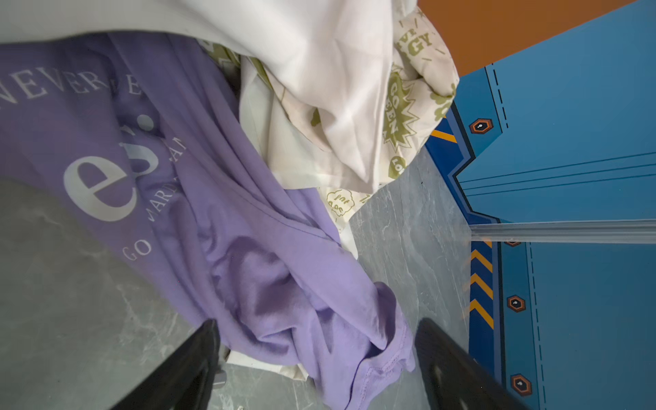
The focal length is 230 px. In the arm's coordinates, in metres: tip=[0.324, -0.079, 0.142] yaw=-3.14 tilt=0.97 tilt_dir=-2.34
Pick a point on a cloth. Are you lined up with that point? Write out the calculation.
Cloth: at (183, 164)
Spot straight below the gripper: (215, 294)
Offset right in the picture ≈ -0.032 m
Offset up in the picture ≈ 0.081 m
Picture right, in the arm's axes = (cos(yaw), sin(yaw)) = (cos(-3.14), sin(-3.14)) = (-1.000, -0.002)
Picture up, in the arm's axes = (-sin(yaw), cos(yaw)) = (0.002, -1.000)
Move = offset right * picture right + offset up * picture up = -0.032 * (-1.000, -0.002) + 0.081 * (0.002, -1.000) = (0.032, -0.081) m
New position = tip + move = (0.324, -0.079) + (0.032, -0.081) = (0.356, -0.160) m
Length of the move = sqrt(0.032^2 + (-0.081)^2) = 0.087 m
Lined up (within 0.02 m)? 0.087 >= 0.02, so no
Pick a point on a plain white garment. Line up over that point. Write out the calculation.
Plain white garment: at (322, 43)
Spot straight below the gripper: (215, 294)
Offset right in the picture ≈ -0.003 m
Offset up in the picture ≈ 0.123 m
Picture right, in the arm's axes = (cos(yaw), sin(yaw)) = (cos(-3.14), sin(-3.14)) = (-1.000, -0.002)
Picture up, in the arm's axes = (-sin(yaw), cos(yaw)) = (0.002, -1.000)
Move = offset right * picture right + offset up * picture up = -0.003 * (-1.000, -0.002) + 0.123 * (0.002, -1.000) = (0.003, -0.123) m
New position = tip + move = (0.324, -0.079) + (0.003, -0.123) = (0.327, -0.202) m
Length of the move = sqrt(0.003^2 + (-0.123)^2) = 0.123 m
Lined up to begin with (within 0.02 m)? 0.123 >= 0.02, so no
